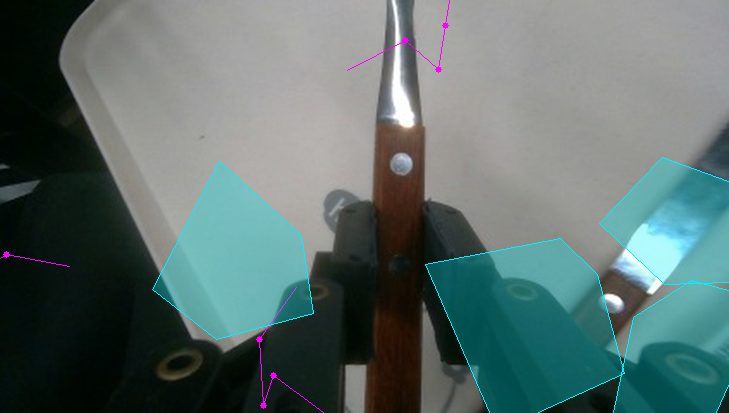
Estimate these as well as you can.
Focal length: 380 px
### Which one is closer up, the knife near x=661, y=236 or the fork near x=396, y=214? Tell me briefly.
The fork is closer.

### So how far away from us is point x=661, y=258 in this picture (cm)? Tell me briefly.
Its depth is about 12.2cm.

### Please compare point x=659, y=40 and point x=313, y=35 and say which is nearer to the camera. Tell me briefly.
Point x=659, y=40 is the nearer one.

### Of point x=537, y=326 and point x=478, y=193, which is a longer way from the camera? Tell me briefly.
Farther: point x=478, y=193

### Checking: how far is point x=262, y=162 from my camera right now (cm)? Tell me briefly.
Point x=262, y=162 sits about 19.0cm away.

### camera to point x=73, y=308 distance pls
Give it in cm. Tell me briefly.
Roughly 21.6cm.

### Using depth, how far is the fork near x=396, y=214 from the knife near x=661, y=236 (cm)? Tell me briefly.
Around 9.6cm, point to point.

